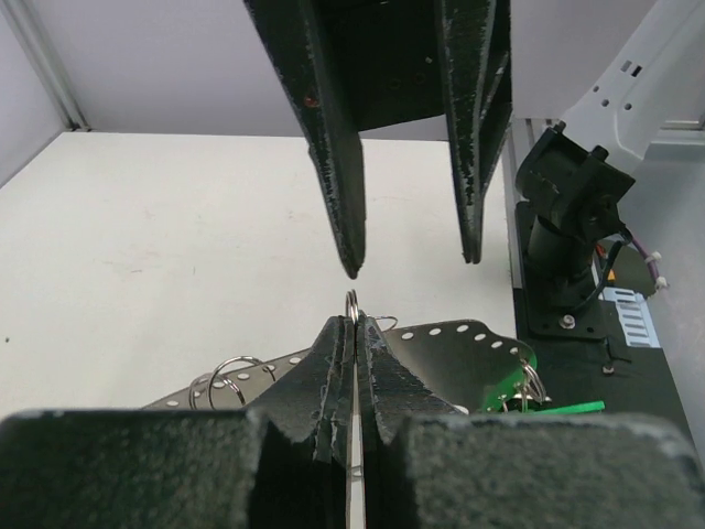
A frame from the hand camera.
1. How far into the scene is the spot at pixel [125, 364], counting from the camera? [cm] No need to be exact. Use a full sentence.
From the viewpoint of this photo, the spot at pixel [125, 364] is 46 cm away.
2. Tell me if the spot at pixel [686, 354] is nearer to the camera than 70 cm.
yes
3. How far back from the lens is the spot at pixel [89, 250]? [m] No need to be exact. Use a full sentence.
The spot at pixel [89, 250] lies at roughly 0.57 m from the camera.
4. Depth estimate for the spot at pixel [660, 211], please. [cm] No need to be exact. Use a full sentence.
Relative to the camera, the spot at pixel [660, 211] sits at a depth of 56 cm.
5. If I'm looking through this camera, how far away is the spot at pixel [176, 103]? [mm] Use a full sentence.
Looking through the camera, the spot at pixel [176, 103] is about 773 mm away.
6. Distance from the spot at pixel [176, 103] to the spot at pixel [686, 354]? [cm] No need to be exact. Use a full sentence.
The direct distance between the spot at pixel [686, 354] and the spot at pixel [176, 103] works out to 76 cm.
